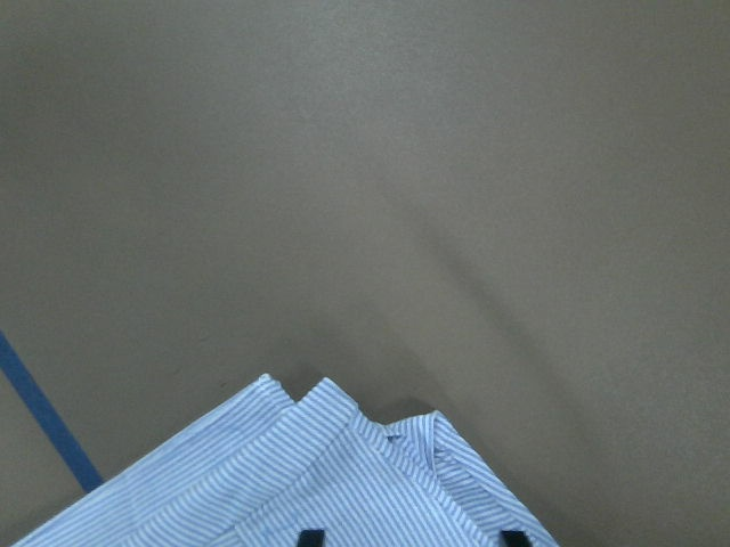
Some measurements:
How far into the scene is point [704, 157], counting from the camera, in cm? 21.7 cm, roughly.
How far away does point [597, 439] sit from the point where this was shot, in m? Point [597, 439] sits about 0.211 m away.
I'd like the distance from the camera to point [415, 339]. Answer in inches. Approximately 8.8 in.
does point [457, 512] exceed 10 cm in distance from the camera Yes.
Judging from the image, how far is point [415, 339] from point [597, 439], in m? About 0.082 m, straight-line.
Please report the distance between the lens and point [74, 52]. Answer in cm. Around 24.8 cm.
